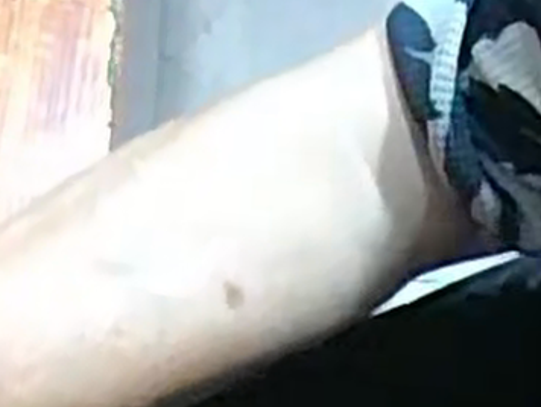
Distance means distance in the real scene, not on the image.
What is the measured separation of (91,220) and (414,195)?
0.302 feet

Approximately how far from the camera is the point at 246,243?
1.085ft

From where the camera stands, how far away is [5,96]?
0.39 metres

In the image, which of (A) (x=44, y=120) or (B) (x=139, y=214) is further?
(A) (x=44, y=120)

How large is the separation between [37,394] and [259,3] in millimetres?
910

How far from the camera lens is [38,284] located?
1.028 ft

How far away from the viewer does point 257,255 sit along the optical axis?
33.2 cm

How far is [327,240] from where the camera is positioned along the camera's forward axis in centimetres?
34.0

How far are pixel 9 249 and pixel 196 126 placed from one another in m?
0.06

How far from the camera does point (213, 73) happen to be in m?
1.15

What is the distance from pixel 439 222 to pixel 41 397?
0.408ft

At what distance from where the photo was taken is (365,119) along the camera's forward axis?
1.144 feet

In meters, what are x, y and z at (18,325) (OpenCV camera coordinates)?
(-0.064, 0.031, 0.306)

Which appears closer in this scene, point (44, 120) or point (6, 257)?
point (6, 257)

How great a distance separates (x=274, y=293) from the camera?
1.101 ft

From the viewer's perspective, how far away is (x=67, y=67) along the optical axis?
40.1cm

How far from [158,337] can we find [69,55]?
0.13 metres

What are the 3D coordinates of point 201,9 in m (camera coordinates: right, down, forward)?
(-0.066, -0.188, 1.159)

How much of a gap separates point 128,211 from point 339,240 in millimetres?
60

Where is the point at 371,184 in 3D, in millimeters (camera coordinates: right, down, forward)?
(28, -6, 344)
